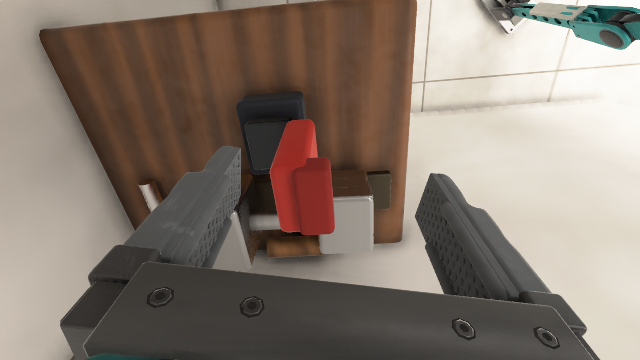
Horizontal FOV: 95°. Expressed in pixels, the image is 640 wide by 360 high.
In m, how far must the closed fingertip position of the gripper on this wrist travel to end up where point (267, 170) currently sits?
0.286

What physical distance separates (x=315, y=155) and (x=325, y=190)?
0.325ft

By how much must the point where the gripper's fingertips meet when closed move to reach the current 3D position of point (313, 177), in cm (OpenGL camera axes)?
(-1.2, 0.4, -8.7)

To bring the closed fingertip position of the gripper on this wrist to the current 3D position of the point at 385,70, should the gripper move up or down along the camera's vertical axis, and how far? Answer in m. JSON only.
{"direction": "up", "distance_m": 0.152}

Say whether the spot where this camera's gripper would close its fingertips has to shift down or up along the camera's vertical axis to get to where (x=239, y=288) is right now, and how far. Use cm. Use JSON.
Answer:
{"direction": "down", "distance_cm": 2.1}

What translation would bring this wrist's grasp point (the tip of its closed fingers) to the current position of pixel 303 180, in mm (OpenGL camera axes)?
(-20, 2, -88)

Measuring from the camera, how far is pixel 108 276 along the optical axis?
7.0 cm

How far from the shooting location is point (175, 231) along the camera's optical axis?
0.088 m

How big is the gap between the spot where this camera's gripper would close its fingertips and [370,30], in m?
0.305

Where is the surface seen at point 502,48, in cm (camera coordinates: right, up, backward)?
(67.8, 48.9, -109.5)

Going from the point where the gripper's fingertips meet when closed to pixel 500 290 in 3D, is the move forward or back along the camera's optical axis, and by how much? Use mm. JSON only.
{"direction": "back", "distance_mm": 67}

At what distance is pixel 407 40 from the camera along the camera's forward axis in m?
0.385

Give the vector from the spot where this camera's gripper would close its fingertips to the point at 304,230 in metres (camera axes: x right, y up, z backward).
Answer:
(-0.021, -0.044, -0.114)

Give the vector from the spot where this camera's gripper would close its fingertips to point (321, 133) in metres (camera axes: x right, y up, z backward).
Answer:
(-0.004, 0.073, -0.297)

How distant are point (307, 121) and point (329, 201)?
131 millimetres

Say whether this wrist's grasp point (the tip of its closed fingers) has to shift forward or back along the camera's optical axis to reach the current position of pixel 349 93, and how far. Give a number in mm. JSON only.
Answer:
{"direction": "forward", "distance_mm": 266}

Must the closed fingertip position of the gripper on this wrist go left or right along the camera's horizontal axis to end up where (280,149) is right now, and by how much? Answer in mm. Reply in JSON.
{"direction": "left", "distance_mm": 44}

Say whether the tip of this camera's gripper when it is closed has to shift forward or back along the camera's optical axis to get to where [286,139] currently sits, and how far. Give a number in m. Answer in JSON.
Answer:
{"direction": "forward", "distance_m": 0.148}

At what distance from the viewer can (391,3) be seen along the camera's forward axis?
0.366 m

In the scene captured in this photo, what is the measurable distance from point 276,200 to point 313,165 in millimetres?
47
